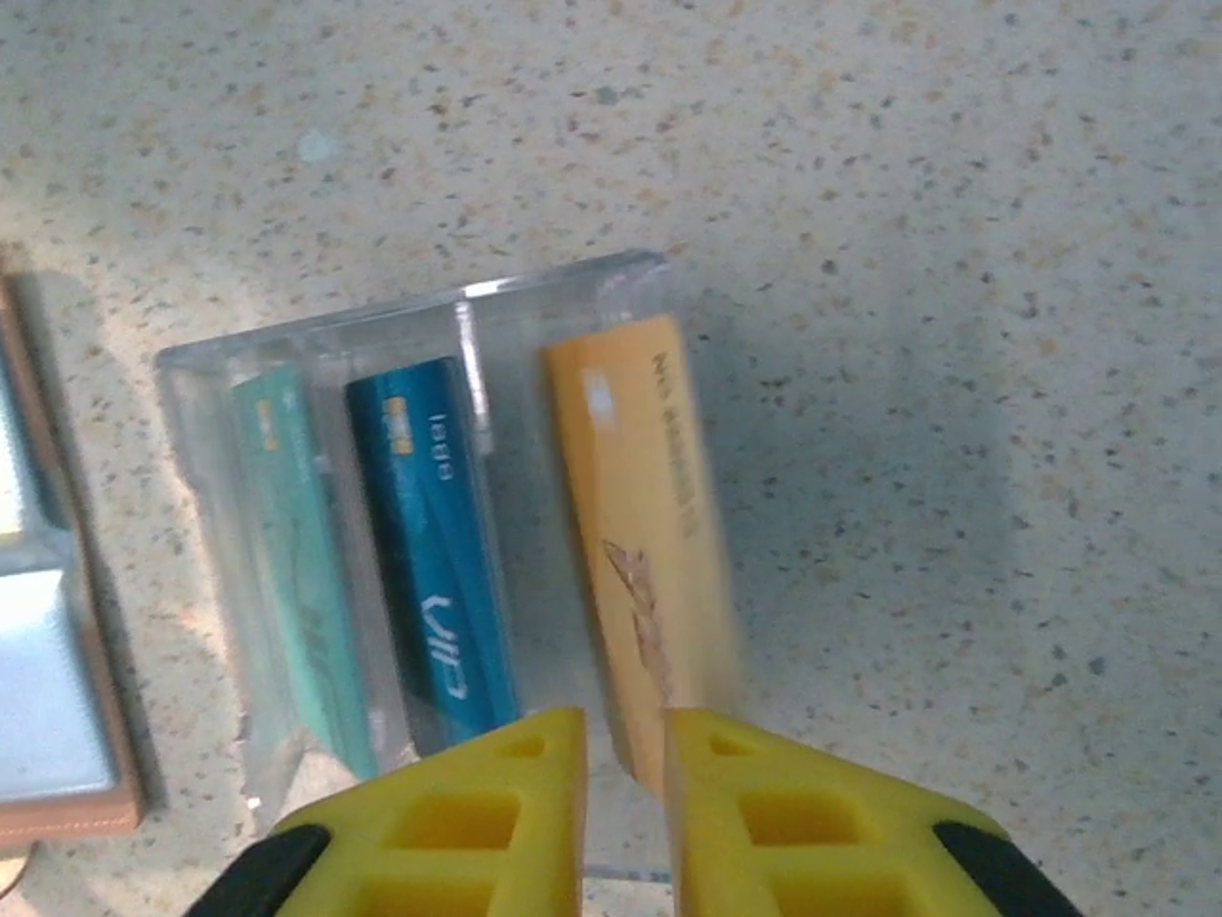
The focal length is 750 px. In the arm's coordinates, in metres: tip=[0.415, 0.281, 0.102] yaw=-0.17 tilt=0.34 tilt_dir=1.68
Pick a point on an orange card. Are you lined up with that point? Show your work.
Orange card: at (640, 516)
Spot straight below the gripper: (658, 563)
Gap right in the picture ≈ 0.000 m
Gap up in the picture ≈ 0.022 m
Picture right, in the arm's axes = (cos(yaw), sin(yaw)) = (cos(-0.17), sin(-0.17)) = (0.986, -0.169)
Picture up, in the arm's axes = (-sin(yaw), cos(yaw)) = (0.169, 0.986)
Move = gap right · picture right + gap up · picture up = 0.000 · (0.986, -0.169) + 0.022 · (0.169, 0.986) = (0.004, 0.022) m
Target = tip + move = (0.415, 0.281) + (0.004, 0.022) = (0.419, 0.303) m
Distance to move = √(0.004² + 0.022²) = 0.022 m
Lined up (within 0.02 m)? 0.022 ≥ 0.02, so no
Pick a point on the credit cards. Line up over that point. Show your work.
Credit cards: at (436, 554)
Spot straight below the gripper: (658, 563)
Gap right in the picture ≈ -0.040 m
Gap up in the picture ≈ 0.011 m
Picture right, in the arm's axes = (cos(yaw), sin(yaw)) = (cos(-0.17), sin(-0.17)) = (0.986, -0.169)
Picture up, in the arm's axes = (-sin(yaw), cos(yaw)) = (0.169, 0.986)
Move = gap right · picture right + gap up · picture up = -0.040 · (0.986, -0.169) + 0.011 · (0.169, 0.986) = (-0.038, 0.018) m
Target = tip + move = (0.415, 0.281) + (-0.038, 0.018) = (0.377, 0.299) m
Distance to move = √((-0.038)² + 0.018²) = 0.042 m
Lined up before the move (within 0.02 m)? 0.042 ≥ 0.02, so no
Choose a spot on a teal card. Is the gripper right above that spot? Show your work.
Teal card: at (296, 554)
Spot straight below the gripper: (658, 563)
Gap right in the picture ≈ -0.074 m
Gap up in the picture ≈ 0.008 m
Picture right, in the arm's axes = (cos(yaw), sin(yaw)) = (cos(-0.17), sin(-0.17)) = (0.986, -0.169)
Picture up, in the arm's axes = (-sin(yaw), cos(yaw)) = (0.169, 0.986)
Move = gap right · picture right + gap up · picture up = -0.074 · (0.986, -0.169) + 0.008 · (0.169, 0.986) = (-0.072, 0.020) m
Target = tip + move = (0.415, 0.281) + (-0.072, 0.020) = (0.343, 0.301) m
Distance to move = √((-0.072)² + 0.020²) = 0.075 m
Lined up (within 0.02 m)? 0.075 ≥ 0.02, so no
